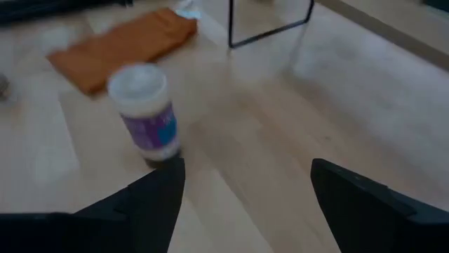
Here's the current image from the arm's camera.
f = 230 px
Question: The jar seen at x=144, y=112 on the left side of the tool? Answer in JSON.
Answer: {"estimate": true}

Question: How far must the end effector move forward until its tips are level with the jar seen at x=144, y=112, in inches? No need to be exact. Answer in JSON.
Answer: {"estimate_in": 3}

